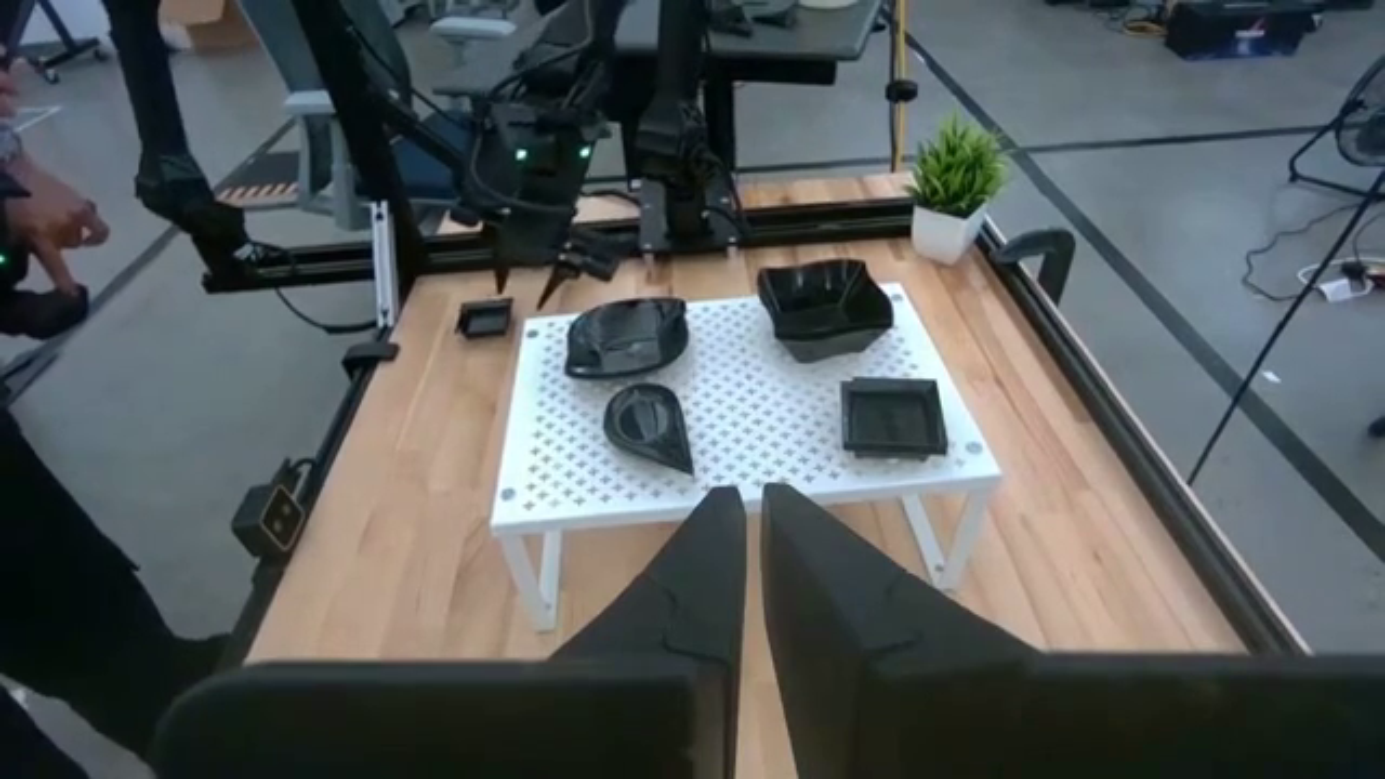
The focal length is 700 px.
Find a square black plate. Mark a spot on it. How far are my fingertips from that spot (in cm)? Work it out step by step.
Where the fingertips would meet: at (758, 512), depth: about 10.9 cm
Square black plate: at (892, 407), depth: about 45.9 cm
Ahead = object depth - fingertip depth = 45.9 - 10.9 = 35.0 cm
Right of the fingertips: about 12.2 cm
Down from the fingertips: about -0.9 cm
Total distance = sqrt(ahead^2 + right^2 + down^2) = sqrt(35.0^2 + 12.2^2 + (-0.9)^2) = 37.1 cm
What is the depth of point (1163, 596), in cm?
51.2
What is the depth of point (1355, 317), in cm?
204.8
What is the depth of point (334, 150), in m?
1.654
